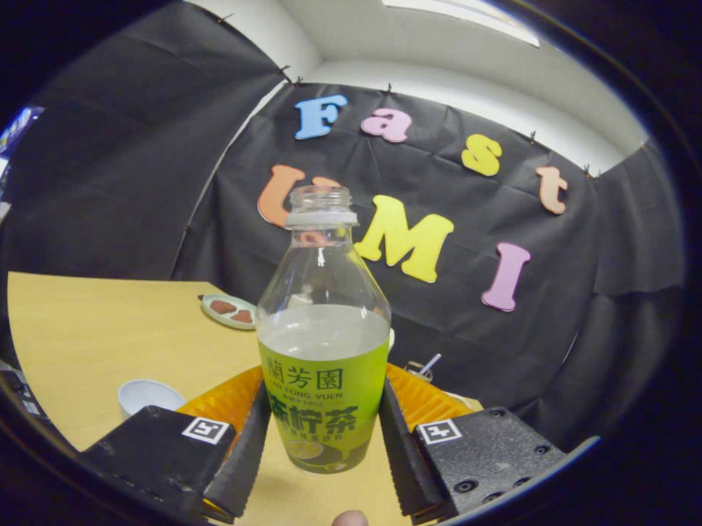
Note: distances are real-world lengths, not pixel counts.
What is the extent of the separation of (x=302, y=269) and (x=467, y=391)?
96.4 centimetres

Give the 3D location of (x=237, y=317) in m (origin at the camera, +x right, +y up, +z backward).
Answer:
(-0.322, -0.179, -0.625)

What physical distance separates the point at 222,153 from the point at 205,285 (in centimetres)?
71.2

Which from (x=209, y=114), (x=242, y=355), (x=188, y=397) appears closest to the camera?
(x=188, y=397)

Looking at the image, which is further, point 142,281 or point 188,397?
point 142,281

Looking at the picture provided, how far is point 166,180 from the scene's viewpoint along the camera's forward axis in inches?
28.39

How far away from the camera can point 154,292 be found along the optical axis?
21.30 inches

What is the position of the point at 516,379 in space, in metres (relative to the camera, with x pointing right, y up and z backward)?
(0.662, -0.508, -0.661)

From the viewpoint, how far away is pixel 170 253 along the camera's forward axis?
863 millimetres

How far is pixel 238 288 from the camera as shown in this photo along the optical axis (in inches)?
34.18

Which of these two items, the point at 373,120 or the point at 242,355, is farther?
the point at 373,120

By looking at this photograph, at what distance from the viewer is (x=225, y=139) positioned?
2.941 ft

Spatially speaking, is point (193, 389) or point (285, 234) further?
point (285, 234)

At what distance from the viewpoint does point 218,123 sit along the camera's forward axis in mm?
813

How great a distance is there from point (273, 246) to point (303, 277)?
2.736 ft

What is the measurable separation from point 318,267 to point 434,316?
0.81m

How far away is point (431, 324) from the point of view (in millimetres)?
809

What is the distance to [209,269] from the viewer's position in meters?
0.89

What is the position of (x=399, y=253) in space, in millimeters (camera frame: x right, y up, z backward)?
(176, 41, -866)

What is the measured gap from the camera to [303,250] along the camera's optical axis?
3.91 inches

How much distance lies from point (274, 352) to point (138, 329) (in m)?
0.49

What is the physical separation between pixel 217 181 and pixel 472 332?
127.9 cm

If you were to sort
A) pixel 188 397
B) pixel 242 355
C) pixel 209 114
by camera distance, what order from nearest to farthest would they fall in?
1. pixel 188 397
2. pixel 242 355
3. pixel 209 114
